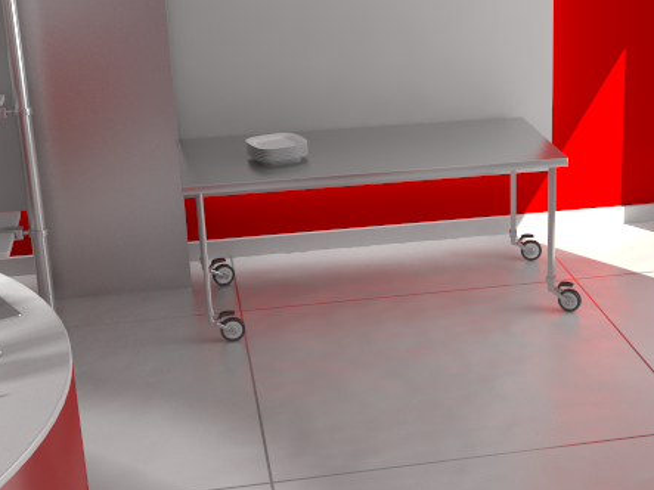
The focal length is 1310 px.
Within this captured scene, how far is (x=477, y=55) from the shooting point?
589 cm

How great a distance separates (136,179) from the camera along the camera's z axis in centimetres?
582

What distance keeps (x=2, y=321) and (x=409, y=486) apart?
4.84ft

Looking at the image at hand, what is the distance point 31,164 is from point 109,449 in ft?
4.63

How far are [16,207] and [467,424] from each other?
2.35m

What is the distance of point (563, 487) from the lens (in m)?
4.15

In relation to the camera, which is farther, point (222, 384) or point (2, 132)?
point (2, 132)

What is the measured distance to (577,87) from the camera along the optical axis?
6.31 m

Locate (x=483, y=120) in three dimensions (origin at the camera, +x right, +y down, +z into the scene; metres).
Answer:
(0.71, -0.57, 5.92)

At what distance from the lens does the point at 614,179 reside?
21.3 ft

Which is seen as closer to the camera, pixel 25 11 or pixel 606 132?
pixel 25 11

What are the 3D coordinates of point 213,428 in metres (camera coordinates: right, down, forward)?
(-0.40, 0.65, 4.69)

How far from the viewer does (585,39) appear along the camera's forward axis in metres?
6.24

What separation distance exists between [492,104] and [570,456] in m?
2.13

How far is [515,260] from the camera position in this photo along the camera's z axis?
6134 mm

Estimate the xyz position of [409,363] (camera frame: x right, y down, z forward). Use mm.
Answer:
(323, 464, 5110)

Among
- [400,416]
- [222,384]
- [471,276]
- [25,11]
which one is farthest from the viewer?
[471,276]

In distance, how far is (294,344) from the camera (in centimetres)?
535

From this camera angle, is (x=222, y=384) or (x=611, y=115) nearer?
(x=222, y=384)

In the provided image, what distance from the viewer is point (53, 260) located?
19.3 ft

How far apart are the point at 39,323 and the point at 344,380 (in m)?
1.84

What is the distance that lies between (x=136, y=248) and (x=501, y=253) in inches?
66.7

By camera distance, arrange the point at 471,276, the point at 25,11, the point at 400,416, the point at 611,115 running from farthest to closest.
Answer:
the point at 611,115, the point at 471,276, the point at 25,11, the point at 400,416
